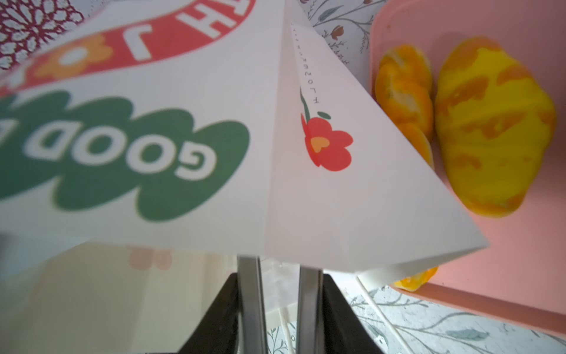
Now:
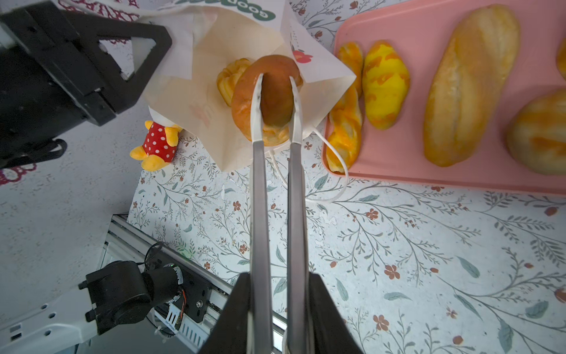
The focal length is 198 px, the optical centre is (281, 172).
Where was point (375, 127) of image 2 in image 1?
[478, 213]
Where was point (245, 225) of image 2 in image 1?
hidden
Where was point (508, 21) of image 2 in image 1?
out of view
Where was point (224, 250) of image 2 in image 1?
out of view
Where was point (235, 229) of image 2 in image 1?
hidden
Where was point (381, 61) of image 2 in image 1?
[486, 87]
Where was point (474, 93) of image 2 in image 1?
out of view
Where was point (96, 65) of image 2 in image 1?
moved
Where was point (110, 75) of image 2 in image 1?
moved
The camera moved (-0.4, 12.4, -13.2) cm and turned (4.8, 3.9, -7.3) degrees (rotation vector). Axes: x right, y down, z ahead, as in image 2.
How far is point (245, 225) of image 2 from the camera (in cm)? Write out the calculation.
Same point in image 1: hidden, so can't triangulate
Depth by eye ≈ 37.9 cm
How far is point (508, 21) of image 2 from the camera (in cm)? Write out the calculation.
Same point in image 1: out of view, so can't triangulate
Depth by eye ≈ 22.1 cm
